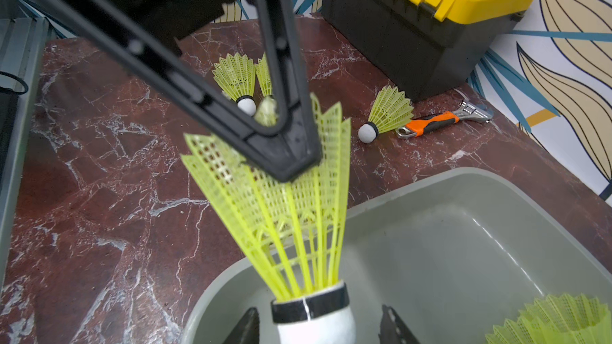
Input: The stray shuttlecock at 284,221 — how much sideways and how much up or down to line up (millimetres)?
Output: left by 12mm; up by 44mm
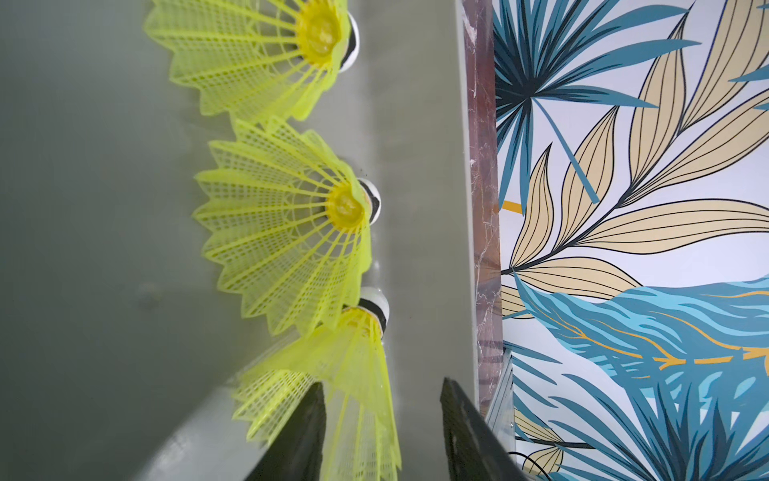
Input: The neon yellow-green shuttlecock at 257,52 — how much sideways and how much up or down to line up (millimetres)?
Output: left by 48mm; up by 101mm
